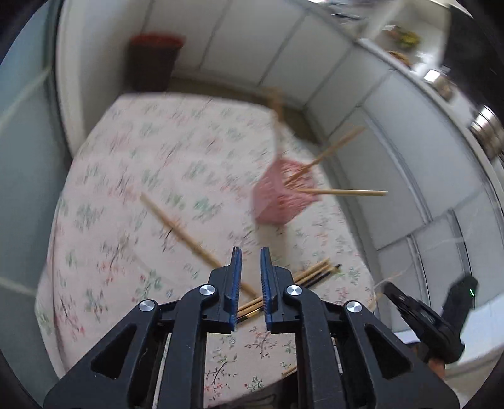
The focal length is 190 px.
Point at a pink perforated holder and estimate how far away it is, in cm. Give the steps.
Location: (277, 205)
Endpoints: (253, 212), (308, 171)
Size in the image = sqrt((308 - 253)^2 + (212 - 171)^2) = 69 px
Real size: about 12.5 cm
Distance = focal length * real size / size in the image = 190 * 12.5 / 69 = 34.4 cm
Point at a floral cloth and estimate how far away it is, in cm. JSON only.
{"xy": [197, 155], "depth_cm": 36.2}
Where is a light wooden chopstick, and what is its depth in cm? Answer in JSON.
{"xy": [197, 249], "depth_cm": 27.4}
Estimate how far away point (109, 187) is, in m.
0.25
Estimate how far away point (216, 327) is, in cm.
6.3
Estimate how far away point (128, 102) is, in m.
0.35
